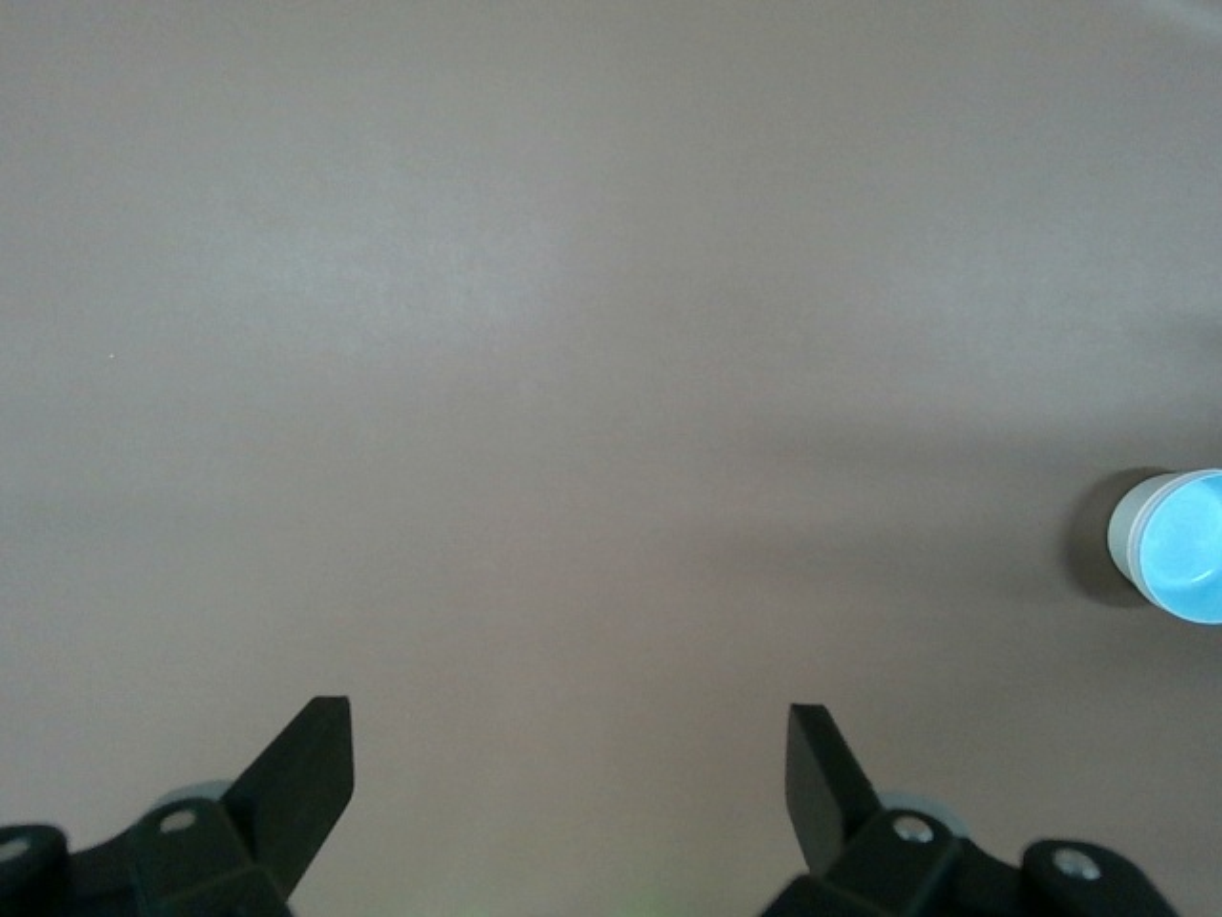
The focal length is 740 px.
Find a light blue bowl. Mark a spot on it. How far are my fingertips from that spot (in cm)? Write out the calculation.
Where the fingertips would meet: pixel (570, 746), depth ≈ 16.4 cm
Light blue bowl: pixel (1165, 533), depth ≈ 58.2 cm
Forward = object depth - fingertip depth = 58.2 - 16.4 = 41.8 cm
Right of the fingertips ≈ 44.6 cm
Down from the fingertips ≈ -0.9 cm
Distance = sqrt(forward^2 + right^2 + down^2) = sqrt(41.8^2 + 44.6^2 + (-0.9)^2) = 61.1 cm
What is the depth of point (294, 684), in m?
0.65
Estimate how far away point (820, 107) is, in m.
0.58
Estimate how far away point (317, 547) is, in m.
0.63
